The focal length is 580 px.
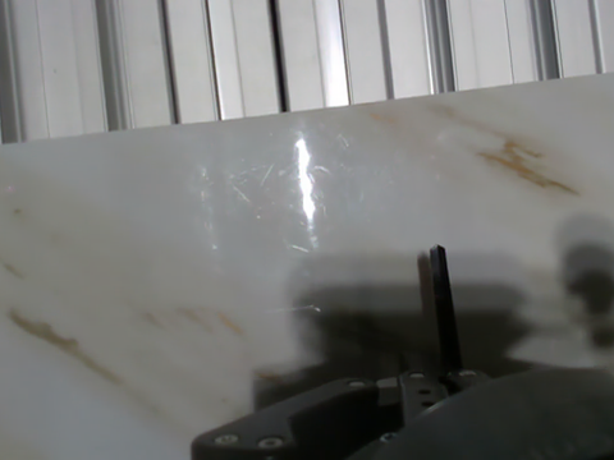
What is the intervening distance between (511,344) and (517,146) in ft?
0.276

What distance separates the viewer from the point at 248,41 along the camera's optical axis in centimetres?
24.8

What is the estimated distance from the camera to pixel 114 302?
0.244 metres

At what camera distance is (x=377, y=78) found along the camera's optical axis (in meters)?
0.247

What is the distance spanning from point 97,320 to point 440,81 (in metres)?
0.176

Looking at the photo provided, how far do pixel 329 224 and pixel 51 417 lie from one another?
0.140m

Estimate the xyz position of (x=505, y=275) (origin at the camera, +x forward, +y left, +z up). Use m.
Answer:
(0.243, -0.084, -0.019)

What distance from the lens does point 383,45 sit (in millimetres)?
247

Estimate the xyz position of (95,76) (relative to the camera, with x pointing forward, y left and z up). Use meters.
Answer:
(0.248, 0.089, 0.065)

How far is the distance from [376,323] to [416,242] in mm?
38

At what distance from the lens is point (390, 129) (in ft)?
0.804

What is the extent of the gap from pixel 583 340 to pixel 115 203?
0.205 m

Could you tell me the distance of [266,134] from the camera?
0.246 metres

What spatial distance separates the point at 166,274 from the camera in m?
0.244

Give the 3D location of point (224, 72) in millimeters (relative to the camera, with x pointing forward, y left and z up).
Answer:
(248, 35, 67)

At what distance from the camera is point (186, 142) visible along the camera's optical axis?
0.246m

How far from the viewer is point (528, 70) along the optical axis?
0.809ft
